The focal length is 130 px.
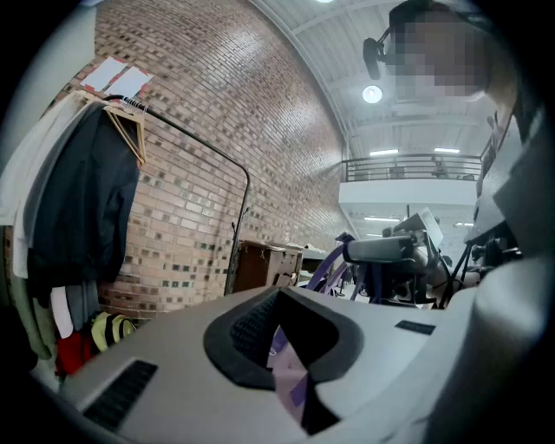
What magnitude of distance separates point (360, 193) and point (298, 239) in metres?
2.696

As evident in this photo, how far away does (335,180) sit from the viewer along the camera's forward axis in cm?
332.2

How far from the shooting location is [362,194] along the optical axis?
3.326m

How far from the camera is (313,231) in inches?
93.82

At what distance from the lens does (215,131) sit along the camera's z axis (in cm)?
86.1

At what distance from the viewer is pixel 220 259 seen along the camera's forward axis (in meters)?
1.001

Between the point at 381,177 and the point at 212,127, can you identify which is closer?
the point at 212,127

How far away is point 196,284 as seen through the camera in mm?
840

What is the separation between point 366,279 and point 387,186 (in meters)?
4.169

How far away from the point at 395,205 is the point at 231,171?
405.0 centimetres

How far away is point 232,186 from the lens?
3.437ft

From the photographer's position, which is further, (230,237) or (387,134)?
(387,134)

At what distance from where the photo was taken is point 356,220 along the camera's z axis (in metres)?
5.050

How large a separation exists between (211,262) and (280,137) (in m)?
1.570

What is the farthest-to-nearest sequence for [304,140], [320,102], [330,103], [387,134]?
[387,134], [330,103], [320,102], [304,140]

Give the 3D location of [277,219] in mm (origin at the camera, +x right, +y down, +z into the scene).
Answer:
(-15, -21, 1527)

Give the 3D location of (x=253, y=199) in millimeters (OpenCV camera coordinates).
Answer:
(-236, -209, 1232)

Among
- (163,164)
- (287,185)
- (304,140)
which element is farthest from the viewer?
(304,140)

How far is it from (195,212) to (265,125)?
118.1 cm

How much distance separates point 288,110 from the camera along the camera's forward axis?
5.080ft

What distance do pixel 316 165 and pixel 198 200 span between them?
86.51 inches

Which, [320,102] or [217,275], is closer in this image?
[217,275]

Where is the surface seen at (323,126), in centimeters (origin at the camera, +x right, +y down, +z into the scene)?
(108.8, -228.7, 263.6)
